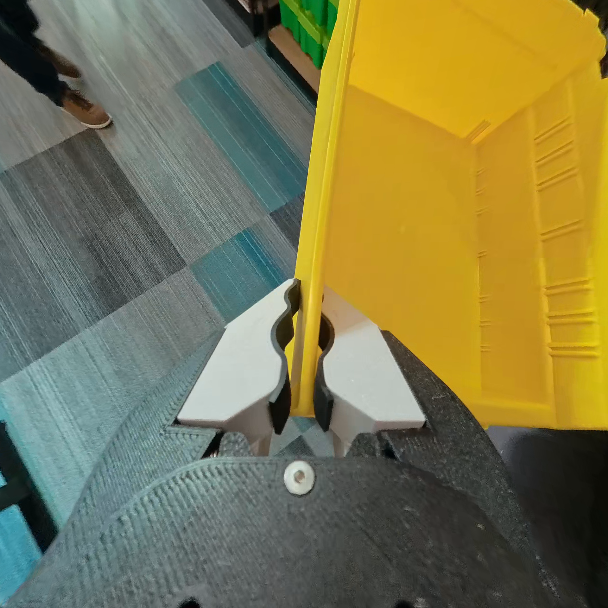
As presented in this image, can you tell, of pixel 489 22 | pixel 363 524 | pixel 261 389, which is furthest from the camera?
pixel 489 22

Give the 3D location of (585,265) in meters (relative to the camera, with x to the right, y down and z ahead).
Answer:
(0.202, -0.027, 0.183)

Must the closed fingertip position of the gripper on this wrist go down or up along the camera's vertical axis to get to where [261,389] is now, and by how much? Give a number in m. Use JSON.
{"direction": "down", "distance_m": 0.039}

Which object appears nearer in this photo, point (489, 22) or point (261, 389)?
point (261, 389)

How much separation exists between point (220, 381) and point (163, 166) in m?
1.568

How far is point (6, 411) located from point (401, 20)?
5.528ft

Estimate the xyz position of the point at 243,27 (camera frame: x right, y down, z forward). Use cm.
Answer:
(-34.6, -159.1, 146.9)

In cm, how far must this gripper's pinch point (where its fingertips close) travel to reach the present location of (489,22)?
24.4

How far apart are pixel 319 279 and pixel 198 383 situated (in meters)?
0.061

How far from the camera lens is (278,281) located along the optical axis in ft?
3.963

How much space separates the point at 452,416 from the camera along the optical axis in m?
0.066

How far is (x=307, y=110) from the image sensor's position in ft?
4.554

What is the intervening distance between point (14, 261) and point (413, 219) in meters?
1.700

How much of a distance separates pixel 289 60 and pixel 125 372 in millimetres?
1727

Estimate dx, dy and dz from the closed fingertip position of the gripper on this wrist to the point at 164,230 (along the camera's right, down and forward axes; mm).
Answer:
(-670, -338, 1073)

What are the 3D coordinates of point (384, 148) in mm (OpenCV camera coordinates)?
(77, -148, 243)

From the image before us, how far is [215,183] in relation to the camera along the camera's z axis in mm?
1283

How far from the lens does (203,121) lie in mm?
1346

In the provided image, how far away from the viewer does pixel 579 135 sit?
0.655 ft

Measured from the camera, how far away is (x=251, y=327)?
0.313 ft

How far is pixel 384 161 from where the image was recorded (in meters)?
0.241

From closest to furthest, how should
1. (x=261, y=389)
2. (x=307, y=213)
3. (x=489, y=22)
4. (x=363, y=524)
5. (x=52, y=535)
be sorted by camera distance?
(x=363, y=524)
(x=261, y=389)
(x=307, y=213)
(x=489, y=22)
(x=52, y=535)

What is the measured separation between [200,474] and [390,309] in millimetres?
197

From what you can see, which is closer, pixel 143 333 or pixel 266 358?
pixel 266 358

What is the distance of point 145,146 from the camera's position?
1302 mm

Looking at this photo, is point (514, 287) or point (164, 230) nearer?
point (514, 287)

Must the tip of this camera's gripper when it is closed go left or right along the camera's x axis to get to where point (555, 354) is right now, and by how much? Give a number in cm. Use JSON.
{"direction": "right", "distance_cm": 18.6}
